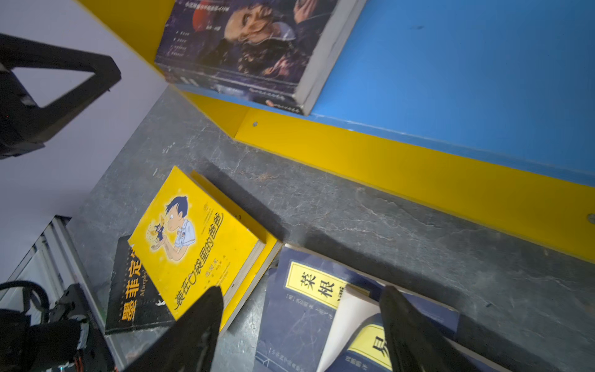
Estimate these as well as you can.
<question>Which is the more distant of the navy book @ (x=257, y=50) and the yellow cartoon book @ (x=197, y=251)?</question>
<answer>The yellow cartoon book.</answer>
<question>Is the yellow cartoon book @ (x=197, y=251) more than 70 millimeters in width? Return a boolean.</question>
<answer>True</answer>
